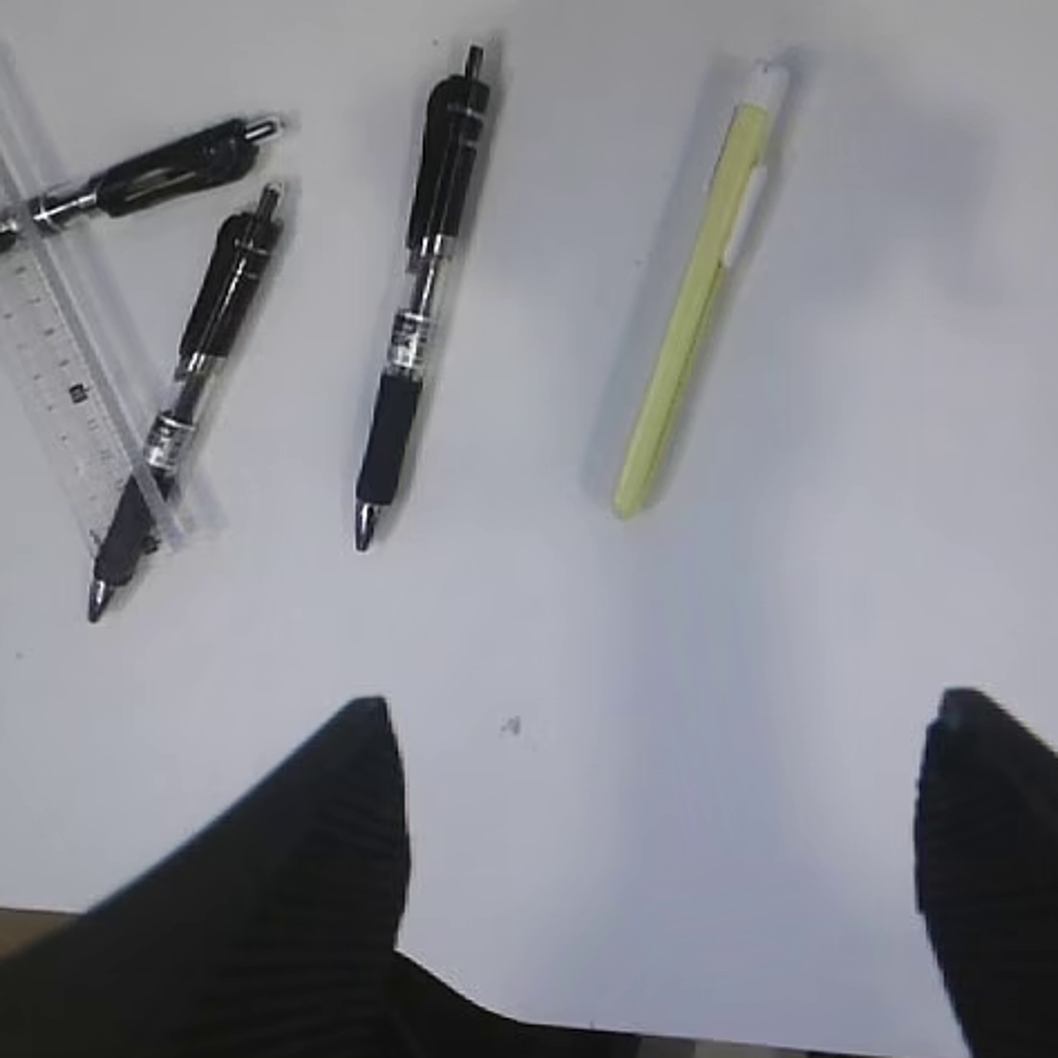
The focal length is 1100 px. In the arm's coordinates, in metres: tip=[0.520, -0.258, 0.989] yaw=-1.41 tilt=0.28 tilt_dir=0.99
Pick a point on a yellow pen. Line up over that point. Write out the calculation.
Yellow pen: at (694, 294)
Where the gripper would land: (785, 424)
Error right in the image ≈ -0.026 m
Error up in the image ≈ 0.036 m
Image right, in the arm's axes = (cos(yaw), sin(yaw)) = (cos(-1.41), sin(-1.41)) = (0.160, -0.987)
Image up, in the arm's axes = (-sin(yaw), cos(yaw)) = (0.987, 0.160)
Move = error right · image right + error up · image up = -0.026 · (0.160, -0.987) + 0.036 · (0.987, 0.160) = (0.031, 0.031) m
New position = tip + move = (0.520, -0.258) + (0.031, 0.031) = (0.551, -0.227) m
Length of the move = √(0.031² + 0.031²) = 0.044 m
Lined up before moving (within 0.02 m)? 0.044 ≥ 0.02, so no
